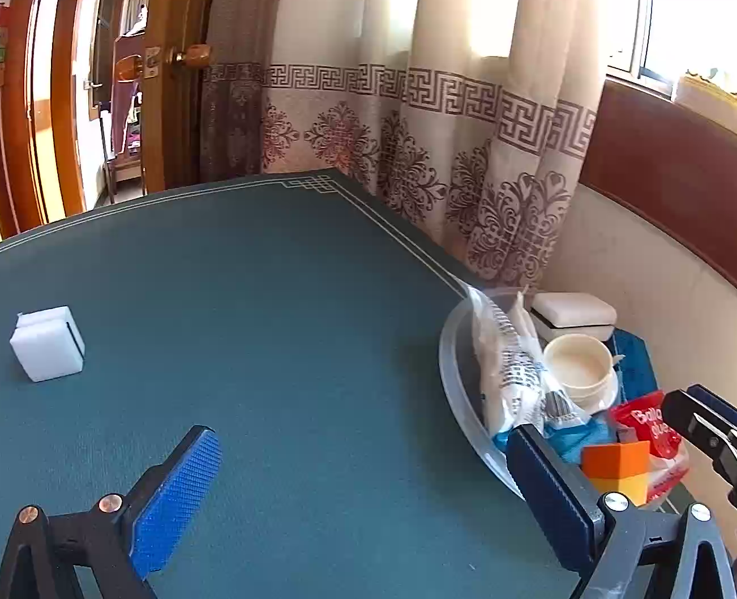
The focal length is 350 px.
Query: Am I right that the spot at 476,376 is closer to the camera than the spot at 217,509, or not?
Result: no
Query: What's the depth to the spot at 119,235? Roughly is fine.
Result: approximately 13 inches
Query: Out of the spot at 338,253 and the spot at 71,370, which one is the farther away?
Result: the spot at 338,253
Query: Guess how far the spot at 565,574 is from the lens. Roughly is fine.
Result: approximately 5 inches
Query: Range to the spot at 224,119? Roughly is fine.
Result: approximately 29 inches
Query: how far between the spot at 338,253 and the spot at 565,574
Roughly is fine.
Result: approximately 14 inches
